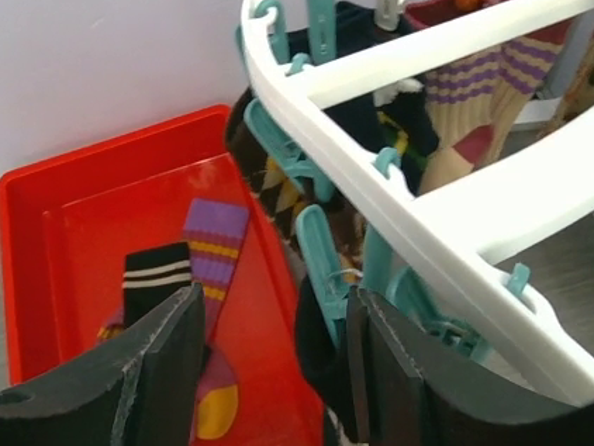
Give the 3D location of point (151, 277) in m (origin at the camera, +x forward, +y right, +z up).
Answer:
(0.617, -0.164, -0.062)

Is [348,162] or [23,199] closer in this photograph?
[348,162]

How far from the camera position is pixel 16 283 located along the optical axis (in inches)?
22.88

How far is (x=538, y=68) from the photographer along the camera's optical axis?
41.9cm

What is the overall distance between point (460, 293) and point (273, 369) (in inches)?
19.18

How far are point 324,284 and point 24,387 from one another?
11.4cm

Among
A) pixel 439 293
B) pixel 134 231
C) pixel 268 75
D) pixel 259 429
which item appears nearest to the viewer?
pixel 439 293

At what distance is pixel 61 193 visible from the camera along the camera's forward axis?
0.68 meters

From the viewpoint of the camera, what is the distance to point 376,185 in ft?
0.47

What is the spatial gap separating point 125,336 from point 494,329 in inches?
2.94

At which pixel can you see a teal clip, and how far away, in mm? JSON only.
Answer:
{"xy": [320, 259], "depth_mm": 185}

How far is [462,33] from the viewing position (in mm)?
236

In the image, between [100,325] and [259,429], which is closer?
[259,429]

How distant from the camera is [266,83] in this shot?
18.8 centimetres

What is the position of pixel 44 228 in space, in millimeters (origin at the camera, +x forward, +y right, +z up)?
(681, -316, -7)

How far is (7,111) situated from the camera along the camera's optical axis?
2.014ft

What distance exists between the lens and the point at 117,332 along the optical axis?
0.57 m

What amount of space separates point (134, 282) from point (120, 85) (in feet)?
0.73

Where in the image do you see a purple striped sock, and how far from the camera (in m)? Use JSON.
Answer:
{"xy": [211, 238], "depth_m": 0.649}
